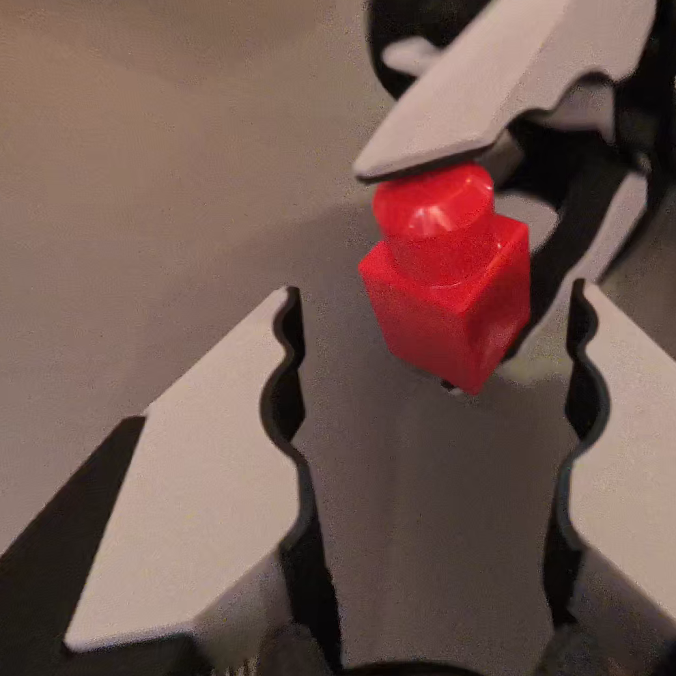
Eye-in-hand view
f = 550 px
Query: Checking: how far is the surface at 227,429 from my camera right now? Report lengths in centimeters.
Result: Roughly 9.2 cm
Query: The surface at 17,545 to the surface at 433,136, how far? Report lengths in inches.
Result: Roughly 3.8 in
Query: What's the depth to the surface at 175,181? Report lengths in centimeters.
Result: Roughly 27.5 cm
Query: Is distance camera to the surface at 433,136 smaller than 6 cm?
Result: No
